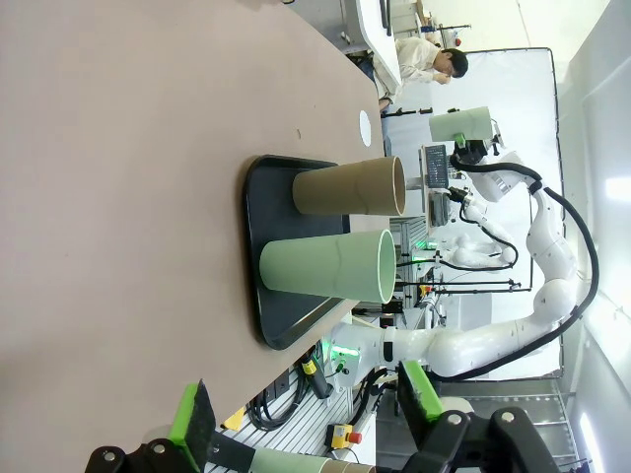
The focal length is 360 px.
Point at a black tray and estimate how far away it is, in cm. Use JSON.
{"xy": [286, 314], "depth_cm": 51.6}
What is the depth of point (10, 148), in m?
0.173
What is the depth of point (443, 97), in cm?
270.8
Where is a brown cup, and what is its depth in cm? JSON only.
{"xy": [369, 187], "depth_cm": 46.8}
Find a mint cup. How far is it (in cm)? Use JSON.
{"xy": [351, 266], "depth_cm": 38.9}
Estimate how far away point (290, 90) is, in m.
0.535
